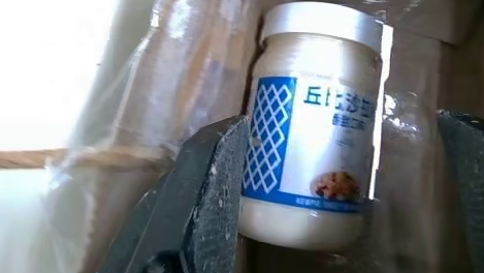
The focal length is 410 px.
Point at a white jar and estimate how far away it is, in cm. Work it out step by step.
Pixel: (318, 69)
Edges: (300, 248), (322, 3)
Span in the image = √((322 − 300)² + (248 − 3)²) = 246 px
Actual span ≈ 7.0 cm
Depth = focal length × actual span / span in the image = 410 × 7.0 / 246 = 11.7 cm
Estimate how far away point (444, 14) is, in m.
0.15
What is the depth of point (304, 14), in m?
0.12
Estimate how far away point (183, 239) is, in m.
0.06
